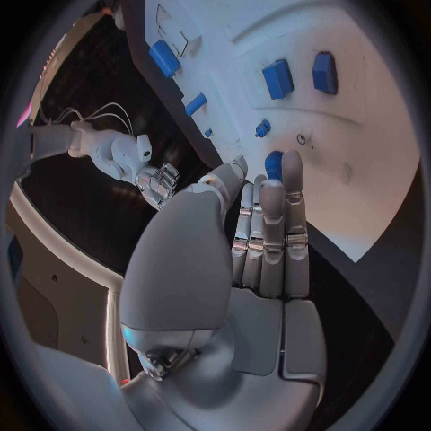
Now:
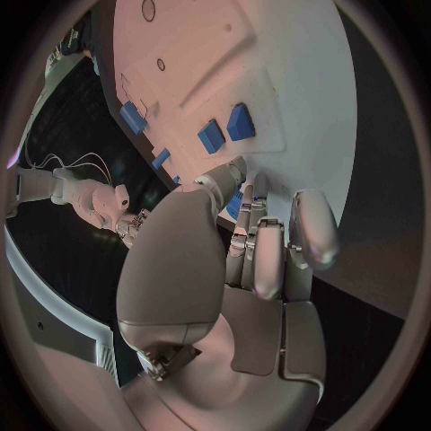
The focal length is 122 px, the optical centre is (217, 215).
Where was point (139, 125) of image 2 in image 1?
[171, 66]
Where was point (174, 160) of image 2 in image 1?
[210, 109]
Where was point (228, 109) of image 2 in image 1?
[308, 54]
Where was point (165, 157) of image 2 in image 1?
[199, 105]
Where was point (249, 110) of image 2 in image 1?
[336, 64]
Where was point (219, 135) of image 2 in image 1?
[288, 80]
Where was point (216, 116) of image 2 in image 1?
[289, 57]
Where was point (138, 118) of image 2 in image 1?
[170, 59]
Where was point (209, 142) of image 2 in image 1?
[277, 82]
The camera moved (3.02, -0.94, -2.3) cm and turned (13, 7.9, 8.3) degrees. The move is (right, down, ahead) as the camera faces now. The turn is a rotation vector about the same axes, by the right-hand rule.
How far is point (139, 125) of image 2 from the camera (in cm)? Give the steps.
Match in image 1: (171, 66)
Lens distortion: too large to triangulate
Depth by eye: about 19.1 cm
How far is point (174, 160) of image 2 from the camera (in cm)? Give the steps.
Match in image 1: (210, 109)
Lens distortion: too large to triangulate
Depth by eye: about 22.6 cm
